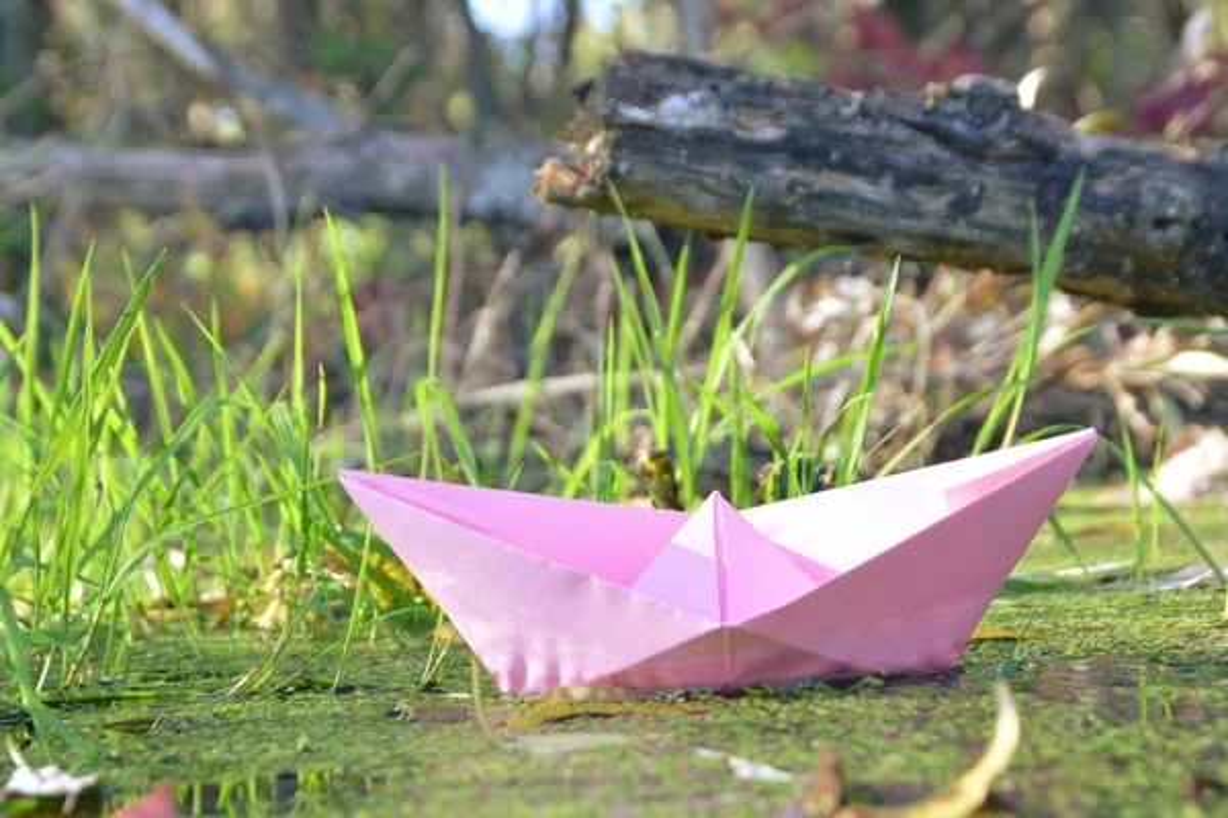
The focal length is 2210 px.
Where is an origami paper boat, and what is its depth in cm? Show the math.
Position in the image: (723, 571)
Opposite edges: (428, 589), (1018, 559)
Size in the image = √((1018 − 428)² + (589 − 559)²) = 591 px
Physical size ≈ 15.7 cm
Depth = focal length × physical size ÷ size in the image = 2210 × 15.7 ÷ 591 = 58.7 cm
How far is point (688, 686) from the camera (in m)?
0.59
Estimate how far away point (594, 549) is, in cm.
62.1
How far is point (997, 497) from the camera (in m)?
0.58
